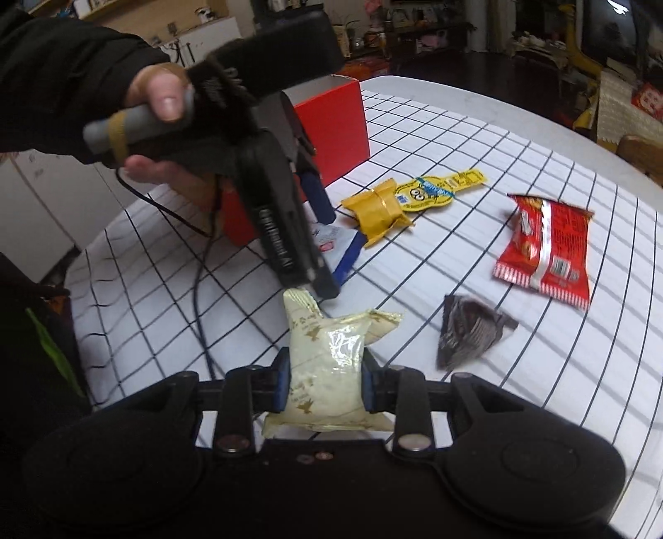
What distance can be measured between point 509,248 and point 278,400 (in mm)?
239

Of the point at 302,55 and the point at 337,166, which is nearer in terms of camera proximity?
the point at 302,55

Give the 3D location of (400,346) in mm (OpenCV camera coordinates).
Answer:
(55, 46, 221)

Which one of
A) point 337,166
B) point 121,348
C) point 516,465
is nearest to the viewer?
point 516,465

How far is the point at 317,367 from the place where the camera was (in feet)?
0.415

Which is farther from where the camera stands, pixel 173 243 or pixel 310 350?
pixel 173 243

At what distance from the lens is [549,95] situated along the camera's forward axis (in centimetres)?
191.8

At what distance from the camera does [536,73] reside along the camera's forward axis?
219.1 cm

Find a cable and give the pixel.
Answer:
(195, 292)

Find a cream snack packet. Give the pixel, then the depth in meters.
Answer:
[327, 365], 0.127 meters

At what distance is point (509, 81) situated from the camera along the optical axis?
7.080 ft

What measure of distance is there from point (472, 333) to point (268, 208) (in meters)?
0.148

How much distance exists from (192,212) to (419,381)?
375 mm

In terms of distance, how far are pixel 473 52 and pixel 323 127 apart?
439.4 centimetres

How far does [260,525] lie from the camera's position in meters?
0.036

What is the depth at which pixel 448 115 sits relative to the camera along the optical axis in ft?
1.383

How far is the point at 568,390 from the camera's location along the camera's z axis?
0.167 metres

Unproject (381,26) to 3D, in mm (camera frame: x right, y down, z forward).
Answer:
(556, -2531, 2209)

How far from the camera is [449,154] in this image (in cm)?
35.2

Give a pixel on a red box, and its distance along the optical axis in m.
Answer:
[332, 125], 0.299 m
